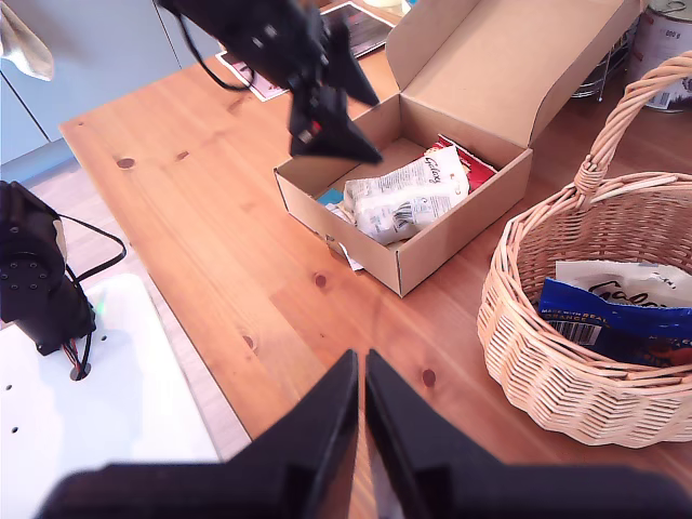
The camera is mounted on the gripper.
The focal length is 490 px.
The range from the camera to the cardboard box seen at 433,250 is 0.48 meters.
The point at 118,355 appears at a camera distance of 0.49 meters.
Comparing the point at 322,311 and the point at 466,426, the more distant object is the point at 322,311.
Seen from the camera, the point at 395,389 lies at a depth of 0.11 meters.
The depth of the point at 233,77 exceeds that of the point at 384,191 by 0.31 meters.
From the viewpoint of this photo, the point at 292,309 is 0.50 meters away.
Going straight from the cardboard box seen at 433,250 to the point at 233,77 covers 0.56 meters.
